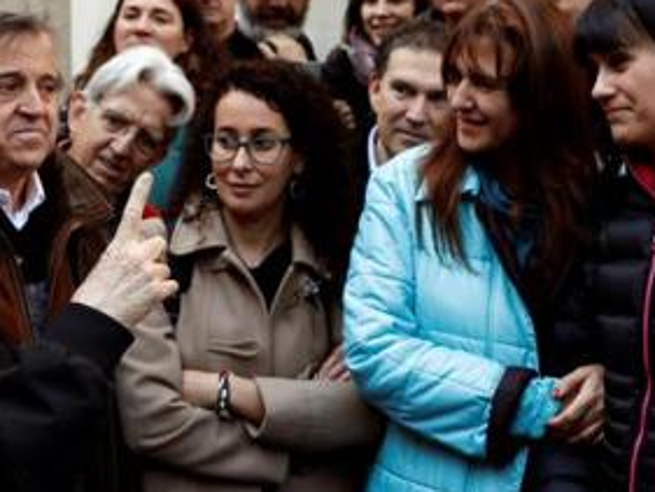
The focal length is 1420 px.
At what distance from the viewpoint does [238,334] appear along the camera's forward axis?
3657 millimetres

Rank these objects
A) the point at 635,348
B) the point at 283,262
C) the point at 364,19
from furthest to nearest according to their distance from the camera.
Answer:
1. the point at 364,19
2. the point at 283,262
3. the point at 635,348

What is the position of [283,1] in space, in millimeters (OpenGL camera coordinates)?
(-191, 1060, -6151)

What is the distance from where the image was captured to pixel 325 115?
3924mm

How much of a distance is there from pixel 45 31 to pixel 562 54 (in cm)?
135

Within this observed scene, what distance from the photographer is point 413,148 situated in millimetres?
3986

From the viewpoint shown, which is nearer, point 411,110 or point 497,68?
point 497,68

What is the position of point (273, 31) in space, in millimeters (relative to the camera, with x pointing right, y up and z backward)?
(-231, 928, -6147)

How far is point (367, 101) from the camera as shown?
5.23 metres

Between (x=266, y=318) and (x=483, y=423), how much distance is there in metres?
0.73

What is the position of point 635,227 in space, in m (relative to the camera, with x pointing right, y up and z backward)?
(0.71, 0.04, -3.22)

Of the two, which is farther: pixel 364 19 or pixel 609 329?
pixel 364 19

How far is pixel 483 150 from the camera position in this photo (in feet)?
11.6

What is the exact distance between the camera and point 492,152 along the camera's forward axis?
3.56 meters

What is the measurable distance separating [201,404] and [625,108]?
1254mm

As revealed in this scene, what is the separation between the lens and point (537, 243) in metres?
3.43

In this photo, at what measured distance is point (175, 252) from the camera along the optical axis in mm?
3738

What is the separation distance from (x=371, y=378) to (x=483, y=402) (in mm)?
288

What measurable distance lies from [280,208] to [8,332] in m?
0.91

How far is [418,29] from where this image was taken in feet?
14.2

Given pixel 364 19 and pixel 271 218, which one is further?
pixel 364 19

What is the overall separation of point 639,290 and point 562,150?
55cm

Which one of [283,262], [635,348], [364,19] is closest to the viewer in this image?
[635,348]
